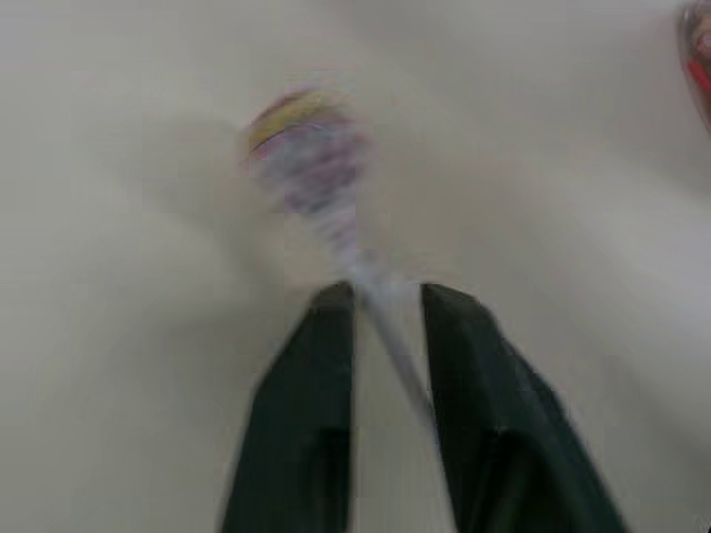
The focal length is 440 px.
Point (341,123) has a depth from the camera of 10.3 cm.
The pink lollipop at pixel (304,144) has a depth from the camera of 10.0 cm.
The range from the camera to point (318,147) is 10.1 cm.
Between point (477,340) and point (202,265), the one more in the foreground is point (477,340).
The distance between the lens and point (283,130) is 10.0 cm.
